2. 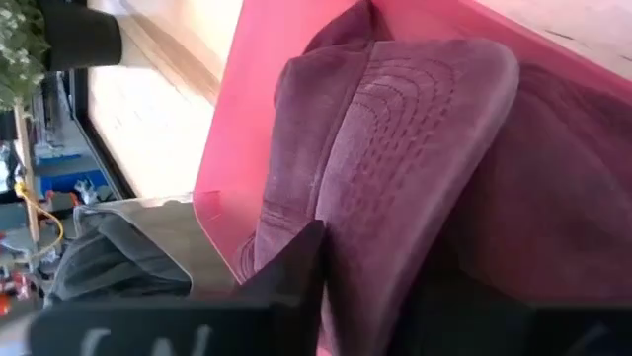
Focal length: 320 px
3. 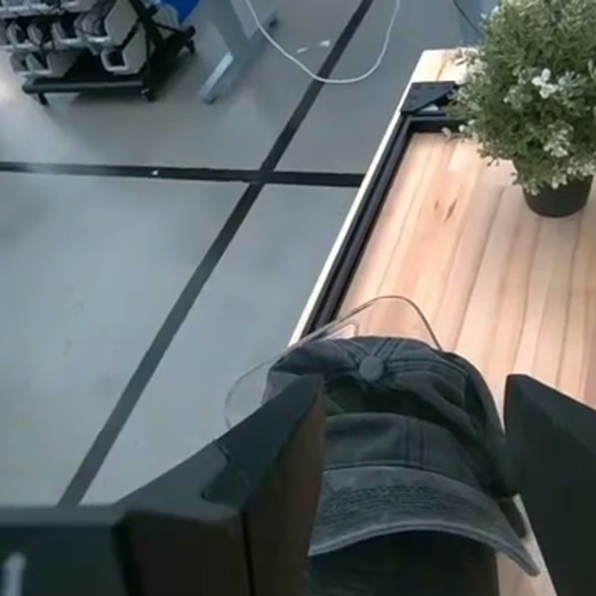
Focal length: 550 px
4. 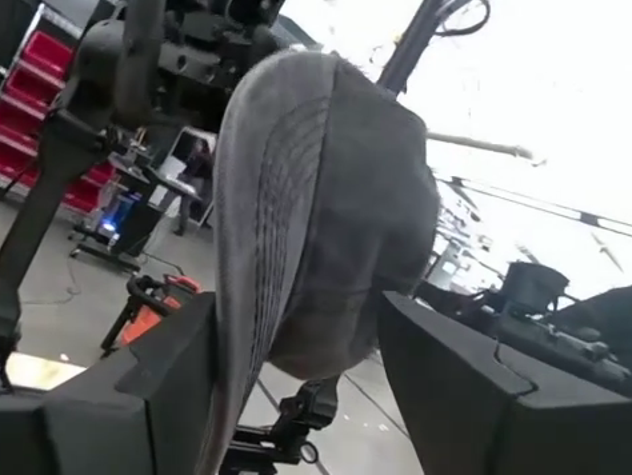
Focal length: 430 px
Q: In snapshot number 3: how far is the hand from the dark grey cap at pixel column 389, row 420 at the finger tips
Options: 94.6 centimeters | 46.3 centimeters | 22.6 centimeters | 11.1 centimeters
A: 22.6 centimeters
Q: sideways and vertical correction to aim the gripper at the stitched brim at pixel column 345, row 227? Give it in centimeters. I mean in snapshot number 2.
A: left 0.3 centimeters, then up 1.2 centimeters
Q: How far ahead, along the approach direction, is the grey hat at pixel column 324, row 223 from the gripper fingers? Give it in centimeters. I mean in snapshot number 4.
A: 1.2 centimeters
